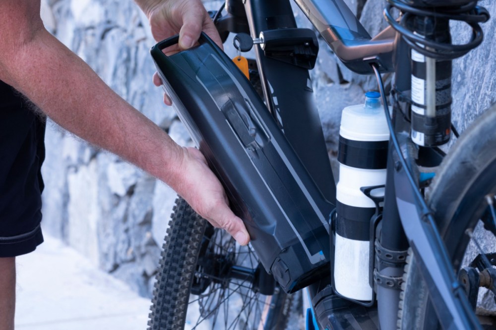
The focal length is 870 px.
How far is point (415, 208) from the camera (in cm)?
87.2
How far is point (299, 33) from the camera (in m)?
1.19
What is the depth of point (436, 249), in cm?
84.6
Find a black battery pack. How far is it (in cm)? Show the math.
Location: (250, 160)
Opposite edges: (176, 35), (317, 277)
Size in pixels = √((317 - 176)² + (277 - 35)²) = 280 px
Physical size ≈ 34.7 cm
Depth = focal length · physical size / size in pixels = 870 · 34.7 / 280 = 107.8 cm
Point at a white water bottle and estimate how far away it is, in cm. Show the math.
Location: (351, 197)
Opposite edges: (348, 297), (369, 91)
Size in pixels = √((369 - 348)² + (297 - 91)²) = 207 px
Physical size ≈ 22.7 cm
Depth = focal length · physical size / size in pixels = 870 · 22.7 / 207 = 95.4 cm
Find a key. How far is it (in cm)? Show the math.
Location: (245, 42)
Opposite edges: (232, 42), (263, 40)
Size in pixels = √((263 - 232)² + (42 - 40)²) = 31 px
Physical size ≈ 4.0 cm
Depth = focal length · physical size / size in pixels = 870 · 4.0 / 31 = 112.3 cm
